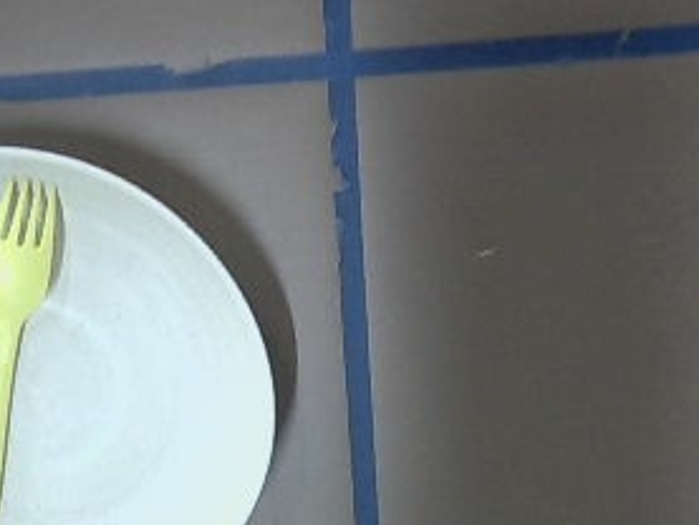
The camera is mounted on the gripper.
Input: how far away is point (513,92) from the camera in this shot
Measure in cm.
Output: Approximately 43.5 cm.
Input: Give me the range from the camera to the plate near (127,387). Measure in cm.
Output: 46.5 cm from the camera.
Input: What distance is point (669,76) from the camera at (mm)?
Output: Its depth is about 433 mm.
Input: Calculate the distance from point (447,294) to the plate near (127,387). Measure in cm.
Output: Around 13.2 cm, point to point.
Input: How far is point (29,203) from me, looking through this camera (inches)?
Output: Maybe 17.3 in.
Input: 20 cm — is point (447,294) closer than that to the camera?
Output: No.
